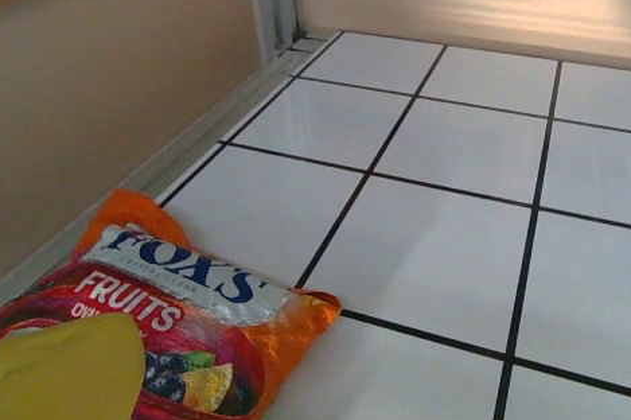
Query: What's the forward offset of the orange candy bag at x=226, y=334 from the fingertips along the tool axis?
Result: 7.1 cm.
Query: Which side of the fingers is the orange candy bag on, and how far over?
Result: Left: 6.2 cm.
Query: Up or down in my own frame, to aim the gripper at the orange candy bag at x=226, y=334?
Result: Down.
